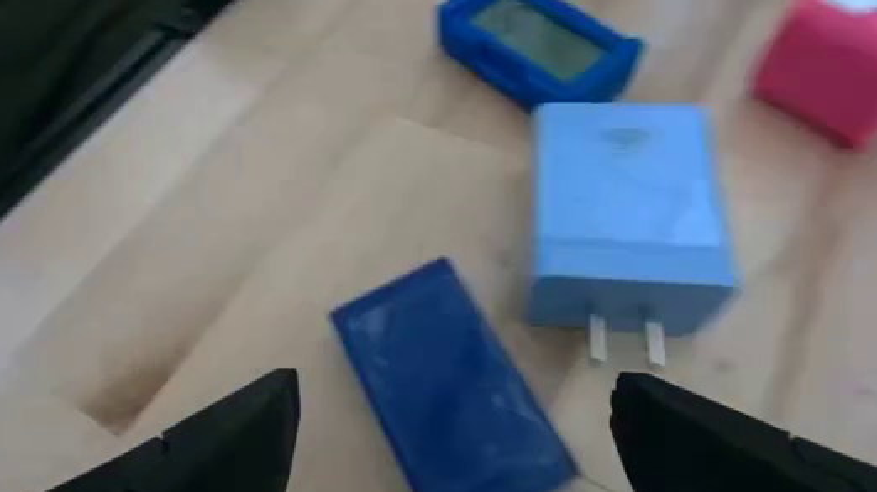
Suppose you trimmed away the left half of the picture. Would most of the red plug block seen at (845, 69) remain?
yes
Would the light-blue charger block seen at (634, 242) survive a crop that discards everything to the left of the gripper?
yes
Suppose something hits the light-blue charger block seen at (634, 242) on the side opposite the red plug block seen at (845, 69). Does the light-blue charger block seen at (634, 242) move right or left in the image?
right
